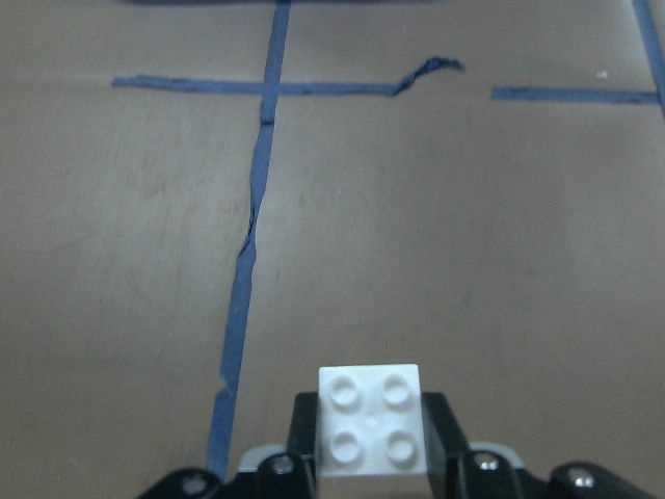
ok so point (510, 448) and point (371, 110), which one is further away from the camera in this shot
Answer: That's point (371, 110).
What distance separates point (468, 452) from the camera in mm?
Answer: 118mm, roughly.
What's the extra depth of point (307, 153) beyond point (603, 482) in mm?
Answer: It's 178mm deeper.
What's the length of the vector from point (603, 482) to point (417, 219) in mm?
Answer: My estimate is 172mm.
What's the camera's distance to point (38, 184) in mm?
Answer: 278mm or so.
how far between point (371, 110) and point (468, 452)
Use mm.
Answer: Roughly 219mm in a straight line.
